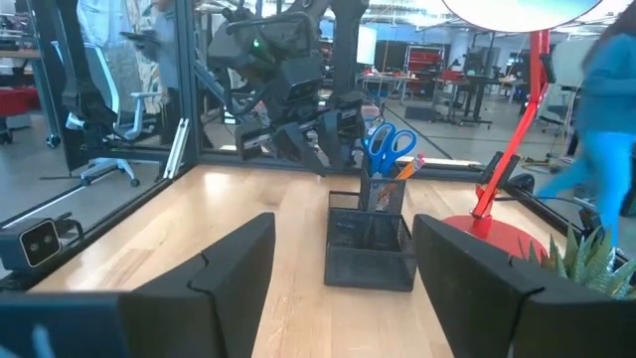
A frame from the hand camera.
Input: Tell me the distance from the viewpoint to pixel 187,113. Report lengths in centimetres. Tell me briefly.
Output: Seen from the camera, pixel 187,113 lies at a depth of 75 centimetres.
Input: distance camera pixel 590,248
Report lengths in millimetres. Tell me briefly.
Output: From where the picture was taken, pixel 590,248 is about 280 millimetres away.
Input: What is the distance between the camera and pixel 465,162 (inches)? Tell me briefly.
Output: Pixel 465,162 sits 33 inches from the camera.
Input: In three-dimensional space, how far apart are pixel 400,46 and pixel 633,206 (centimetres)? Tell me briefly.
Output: Pixel 400,46 and pixel 633,206 sit about 284 centimetres from each other.
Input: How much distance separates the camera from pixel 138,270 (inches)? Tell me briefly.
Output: Measured from the camera, pixel 138,270 is 15 inches away.
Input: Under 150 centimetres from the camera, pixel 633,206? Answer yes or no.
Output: no
